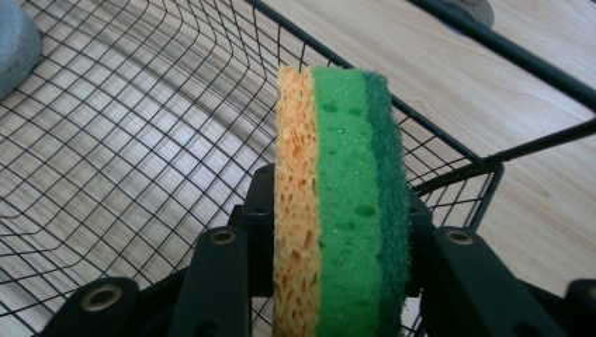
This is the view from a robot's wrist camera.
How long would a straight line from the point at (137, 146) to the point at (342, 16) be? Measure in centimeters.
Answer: Just about 16.3 centimeters.
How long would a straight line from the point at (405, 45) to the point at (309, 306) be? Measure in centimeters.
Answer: Just about 21.0 centimeters.
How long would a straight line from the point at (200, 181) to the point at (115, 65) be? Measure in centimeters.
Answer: Just about 9.2 centimeters.
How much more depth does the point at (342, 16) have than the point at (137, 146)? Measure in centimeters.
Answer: Roughly 4.4 centimeters farther from the camera.
